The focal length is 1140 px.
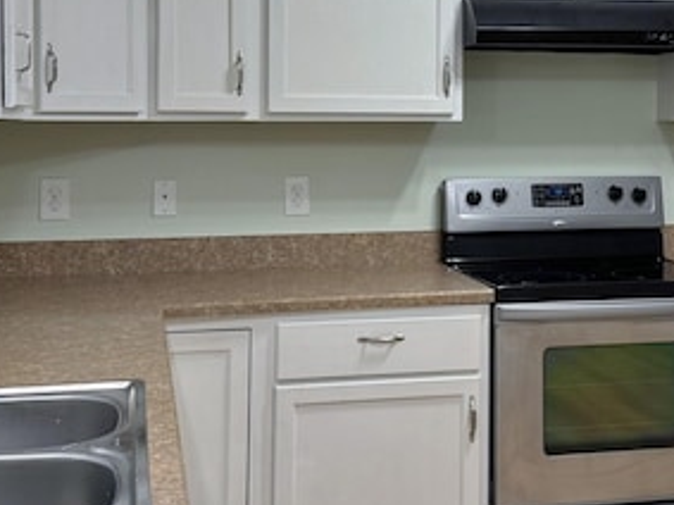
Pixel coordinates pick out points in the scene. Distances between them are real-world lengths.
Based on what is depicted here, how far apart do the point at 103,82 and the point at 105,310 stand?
0.61m

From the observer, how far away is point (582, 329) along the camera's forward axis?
2925mm

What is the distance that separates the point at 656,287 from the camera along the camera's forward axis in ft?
9.67

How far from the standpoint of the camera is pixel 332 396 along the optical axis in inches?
114

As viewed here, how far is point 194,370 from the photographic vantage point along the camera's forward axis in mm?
2868

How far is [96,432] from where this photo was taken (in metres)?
1.89

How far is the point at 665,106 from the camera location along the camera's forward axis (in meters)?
3.50

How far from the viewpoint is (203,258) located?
338cm

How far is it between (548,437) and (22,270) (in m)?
1.53

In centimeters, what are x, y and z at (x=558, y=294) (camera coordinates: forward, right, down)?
(292, 57, 11)

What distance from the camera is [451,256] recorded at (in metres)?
3.42

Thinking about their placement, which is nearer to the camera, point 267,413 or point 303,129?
point 267,413

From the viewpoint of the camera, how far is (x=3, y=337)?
2.44 m

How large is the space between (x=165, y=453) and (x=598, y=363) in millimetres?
1661

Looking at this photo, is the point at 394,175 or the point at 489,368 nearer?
the point at 489,368

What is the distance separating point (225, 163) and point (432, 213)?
0.64m

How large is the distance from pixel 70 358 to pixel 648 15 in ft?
6.08

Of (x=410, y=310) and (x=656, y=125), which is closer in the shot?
(x=410, y=310)

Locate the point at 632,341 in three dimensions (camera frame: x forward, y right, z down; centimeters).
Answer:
(295, 77, 24)

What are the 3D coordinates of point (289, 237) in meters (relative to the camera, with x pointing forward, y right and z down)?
(3.41, -0.14, -0.05)

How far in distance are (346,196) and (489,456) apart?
92 cm
